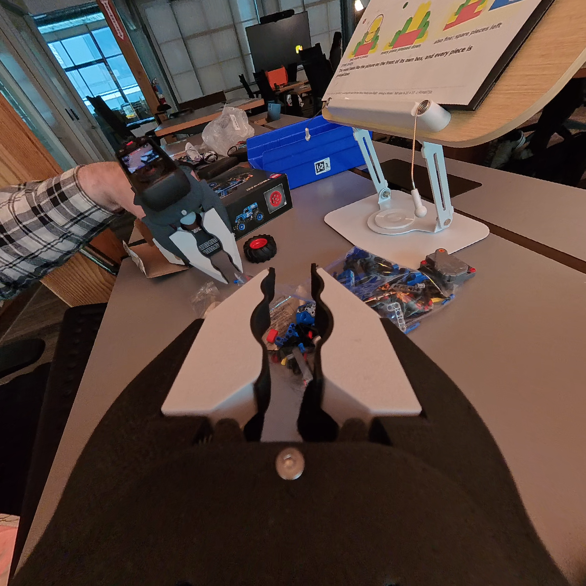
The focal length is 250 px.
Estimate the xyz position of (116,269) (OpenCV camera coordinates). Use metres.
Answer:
(-0.427, -0.056, 0.593)

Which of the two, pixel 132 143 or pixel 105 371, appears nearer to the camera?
pixel 132 143

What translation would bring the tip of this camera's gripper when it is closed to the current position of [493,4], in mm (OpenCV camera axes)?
(160, -217, 45)

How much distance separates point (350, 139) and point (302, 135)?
0.202 m

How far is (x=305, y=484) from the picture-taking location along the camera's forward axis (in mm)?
47

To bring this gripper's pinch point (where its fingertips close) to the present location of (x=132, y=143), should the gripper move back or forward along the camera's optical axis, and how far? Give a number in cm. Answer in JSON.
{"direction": "forward", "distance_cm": 10.4}

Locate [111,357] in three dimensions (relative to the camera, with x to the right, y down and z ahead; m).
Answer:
(-0.243, 0.087, 0.329)

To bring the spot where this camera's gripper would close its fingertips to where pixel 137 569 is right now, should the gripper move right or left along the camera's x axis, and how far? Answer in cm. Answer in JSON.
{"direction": "left", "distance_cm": 2.4}

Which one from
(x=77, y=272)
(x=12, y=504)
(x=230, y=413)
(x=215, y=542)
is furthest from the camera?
(x=77, y=272)

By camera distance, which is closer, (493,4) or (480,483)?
(480,483)

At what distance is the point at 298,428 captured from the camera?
21.6cm

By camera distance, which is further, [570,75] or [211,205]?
[211,205]

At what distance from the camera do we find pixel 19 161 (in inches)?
21.40

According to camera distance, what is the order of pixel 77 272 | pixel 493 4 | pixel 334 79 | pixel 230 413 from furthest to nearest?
pixel 77 272
pixel 334 79
pixel 493 4
pixel 230 413

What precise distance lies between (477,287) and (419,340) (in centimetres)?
10.4

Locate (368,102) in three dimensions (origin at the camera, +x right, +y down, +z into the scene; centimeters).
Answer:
(8.6, -21.8, 28.2)

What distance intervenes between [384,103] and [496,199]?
28.2 cm

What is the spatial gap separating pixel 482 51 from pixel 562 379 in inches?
10.62

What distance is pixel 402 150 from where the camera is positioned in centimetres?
65.8

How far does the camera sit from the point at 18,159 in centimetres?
54.3

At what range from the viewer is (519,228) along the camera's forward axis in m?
0.340

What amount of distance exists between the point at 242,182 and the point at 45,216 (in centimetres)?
31.9

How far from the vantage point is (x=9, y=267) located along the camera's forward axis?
343 millimetres

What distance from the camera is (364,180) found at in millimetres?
570

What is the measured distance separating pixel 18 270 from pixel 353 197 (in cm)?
57.3

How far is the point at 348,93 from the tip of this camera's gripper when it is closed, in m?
0.328

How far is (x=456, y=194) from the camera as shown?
0.441m
